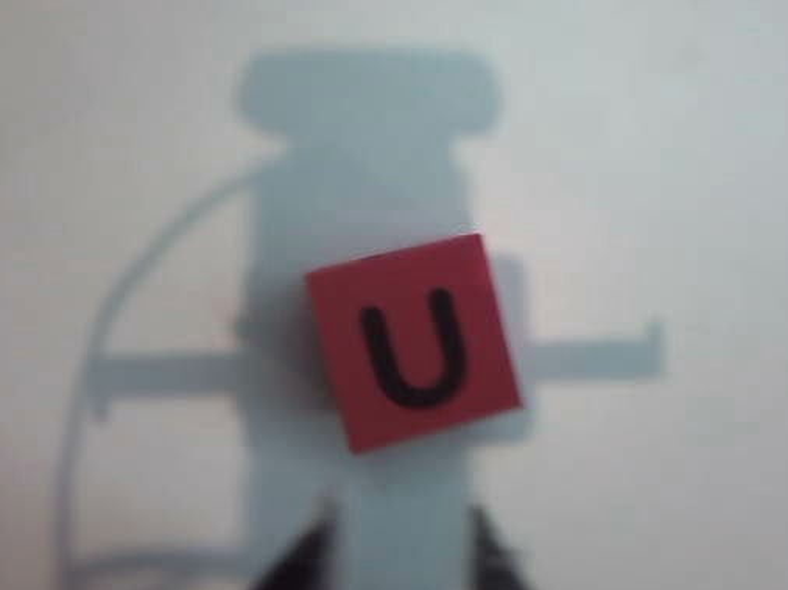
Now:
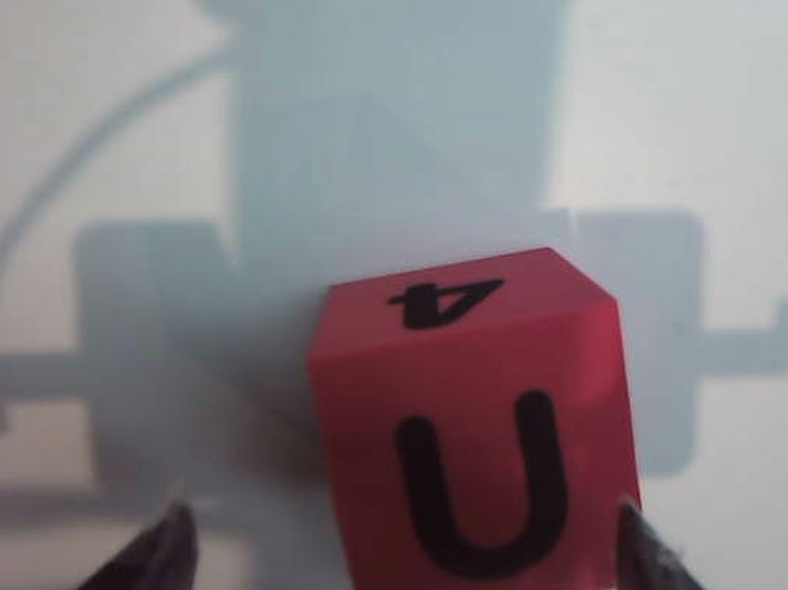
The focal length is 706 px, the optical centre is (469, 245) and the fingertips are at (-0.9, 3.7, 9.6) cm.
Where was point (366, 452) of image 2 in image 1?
[342, 329]
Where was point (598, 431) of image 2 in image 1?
[479, 312]
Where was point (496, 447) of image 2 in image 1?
[418, 323]
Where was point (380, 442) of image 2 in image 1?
[350, 322]
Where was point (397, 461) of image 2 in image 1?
[361, 334]
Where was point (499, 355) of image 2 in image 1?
[416, 267]
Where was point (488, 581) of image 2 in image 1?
[422, 410]
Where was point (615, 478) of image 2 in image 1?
[492, 341]
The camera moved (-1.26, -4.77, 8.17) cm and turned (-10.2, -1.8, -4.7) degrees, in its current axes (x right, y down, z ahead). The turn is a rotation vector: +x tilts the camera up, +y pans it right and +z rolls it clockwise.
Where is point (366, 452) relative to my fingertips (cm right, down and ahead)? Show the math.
In image 1: (342, 329)
Lens distortion: small
With the camera's turn undone = (342, 329) rotated by (10.2, 1.8, 4.7) degrees = (364, 193)
Parallax in y = 193 − 452 = -259 px
Pixels from centre = 193 − 245 = -52 px
Depth = (focal length × move down − pixels from centre × move ahead) ÷ parallax = (706 × (-4.77) − (-52) × 8.17) ÷ (-259) = (-3367.62 − (-424.84)) ÷ (-259) = -2942.78 ÷ (-259) = 11.4 cm
Right of the camera = (x − centre x) × depth ÷ focal length = (366 − 469) × 11.4 ÷ 706 = -1.7 cm
Down from the camera = (y − centre y) × depth ÷ focal length = (452 − 245) × 11.4 ÷ 706 = 3.3 cm
From the fingertips = (right, down, depth) − fingertips = (-1.7, 3.3, 11.4) − (-0.9, 3.7, 9.6) = (-0.8, -0.4, 1.8) cm
Between the fingers? no
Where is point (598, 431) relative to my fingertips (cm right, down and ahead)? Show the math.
In image 1: (479, 312)
Lens distortion: small
With the camera's turn undone = (479, 312) rotated by (10.2, 1.8, 4.7) degrees = (501, 188)
Parallax in y = 188 − 431 = -243 px
Pixels from centre = 188 − 245 = -57 px
Depth = (focal length × move down − pixels from centre × move ahead) ÷ parallax = (706 × (-4.77) − (-57) × 8.17) ÷ (-243) = (-3367.62 − (-465.69)) ÷ (-243) = -2901.93 ÷ (-243) = 11.9 cm
Right of the camera = (x − centre x) × depth ÷ focal length = (598 − 469) × 11.9 ÷ 706 = 2.2 cm
Down from the camera = (y − centre y) × depth ÷ focal length = (431 − 245) × 11.9 ÷ 706 = 3.1 cm
From the fingertips = (right, down, depth) − fingertips = (2.2, 3.1, 11.9) − (-0.9, 3.7, 9.6) = (3.1, -0.6, 2.3) cm
Between the fingers? no
